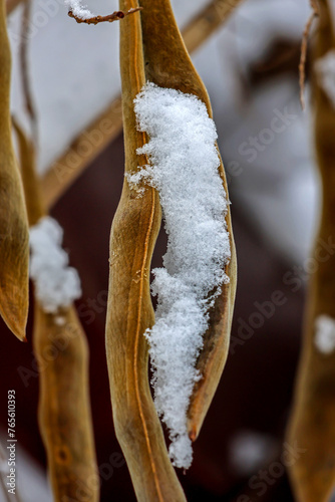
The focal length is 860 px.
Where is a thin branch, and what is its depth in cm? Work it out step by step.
Location: (104, 18)
Edges: (69, 16), (141, 9)
Size in pixels = sqrt((141 - 69)**2 + (16 - 9)**2) = 72 px
True size ~ 1.2 cm
Distance = focal length * true size / size in pixels = 860 * 1.2 / 72 = 14.3 cm
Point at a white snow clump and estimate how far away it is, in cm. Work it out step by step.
Location: (51, 267)
Edges: (42, 218), (60, 307)
Size in pixels = sqrt((60 - 42)**2 + (307 - 218)**2) = 91 px
True size ~ 2.3 cm
Distance = focal length * true size / size in pixels = 860 * 2.3 / 91 = 21.7 cm
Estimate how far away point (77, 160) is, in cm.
26.7
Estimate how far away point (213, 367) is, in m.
0.14
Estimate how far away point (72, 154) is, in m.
0.27
